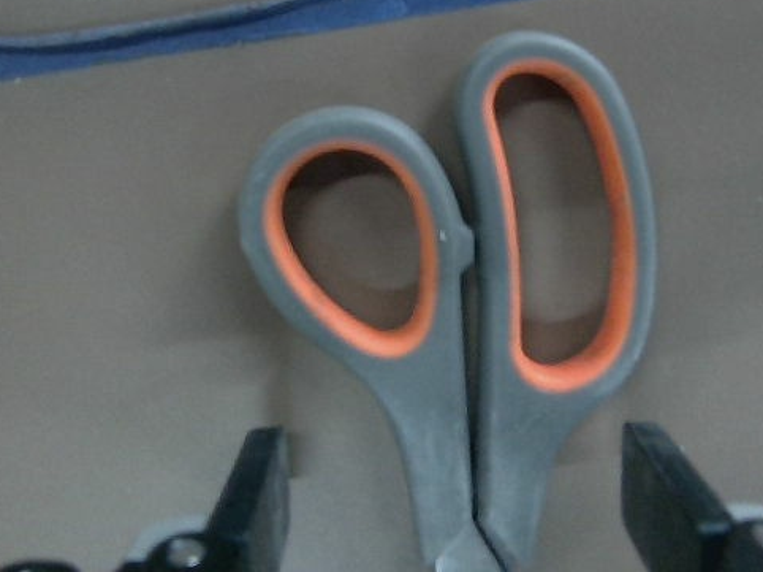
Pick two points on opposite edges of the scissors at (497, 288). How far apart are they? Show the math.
Actual size: about 6.8 cm
Edges: (356, 373), (651, 197)
Apparent size = sqrt((651 - 356)^2 + (373 - 197)^2) = 344 px
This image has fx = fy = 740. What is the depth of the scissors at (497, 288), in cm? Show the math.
Depth = focal length * actual size / apparent size = 740 * 6.8 / 344 = 14.6 cm
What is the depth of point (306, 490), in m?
0.153
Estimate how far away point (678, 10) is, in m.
0.146
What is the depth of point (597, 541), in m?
0.159
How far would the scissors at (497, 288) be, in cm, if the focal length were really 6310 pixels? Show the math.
Depth = focal length * actual size / apparent size = 6310 * 6.8 / 344 = 124.7 cm
